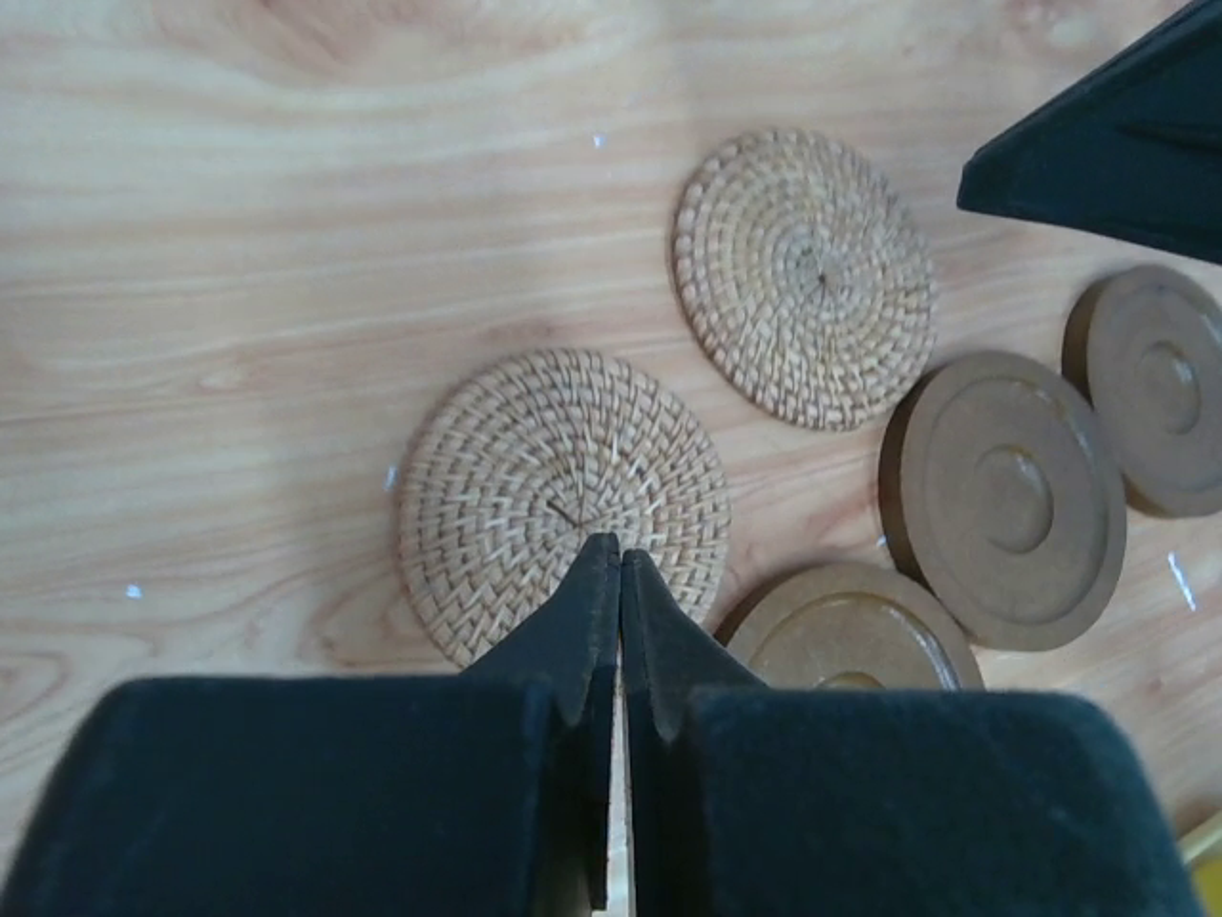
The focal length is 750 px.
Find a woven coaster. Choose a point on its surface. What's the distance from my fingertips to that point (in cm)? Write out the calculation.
Where the fingertips would meet: pixel (618, 558), depth ≈ 14.9 cm
Woven coaster: pixel (804, 272), depth ≈ 25.8 cm
Forward = object depth - fingertip depth = 25.8 - 14.9 = 10.9 cm
Right of the fingertips ≈ 6.4 cm
Down from the fingertips ≈ -8.5 cm
Total distance = √(forward² + right² + down²) = √(10.9² + 6.4² + (-8.5)²) = 15.2 cm
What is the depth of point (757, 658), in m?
0.224
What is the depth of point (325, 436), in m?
0.195
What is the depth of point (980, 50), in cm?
31.2
